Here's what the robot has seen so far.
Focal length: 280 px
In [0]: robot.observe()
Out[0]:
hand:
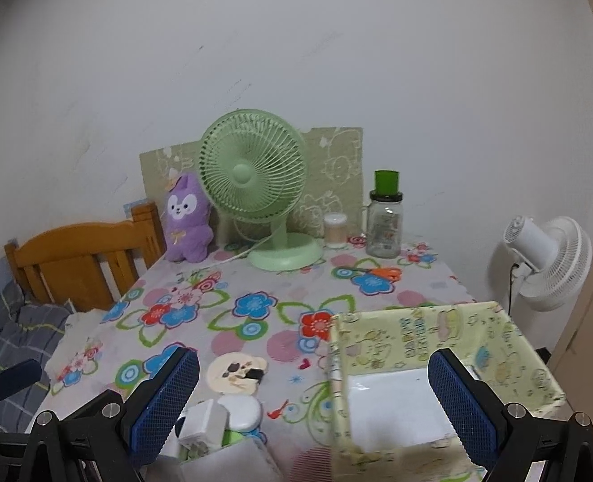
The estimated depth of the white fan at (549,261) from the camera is 50.6 cm.
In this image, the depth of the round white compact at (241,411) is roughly 24.7 cm.
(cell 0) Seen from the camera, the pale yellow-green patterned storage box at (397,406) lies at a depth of 24.2 cm.
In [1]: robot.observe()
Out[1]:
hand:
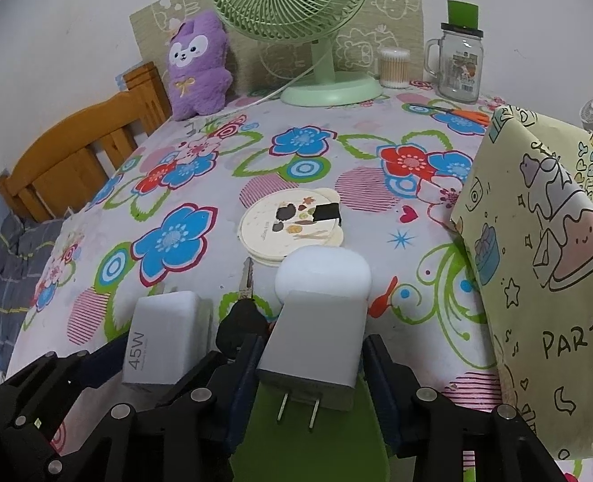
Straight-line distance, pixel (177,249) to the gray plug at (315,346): 15.7 cm.
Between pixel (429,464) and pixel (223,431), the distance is 5.4 cm.
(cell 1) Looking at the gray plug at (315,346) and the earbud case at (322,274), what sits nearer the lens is the gray plug.
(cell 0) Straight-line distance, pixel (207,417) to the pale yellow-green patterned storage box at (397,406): 19.7 cm.
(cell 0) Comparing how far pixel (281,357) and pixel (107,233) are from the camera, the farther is pixel (107,233).
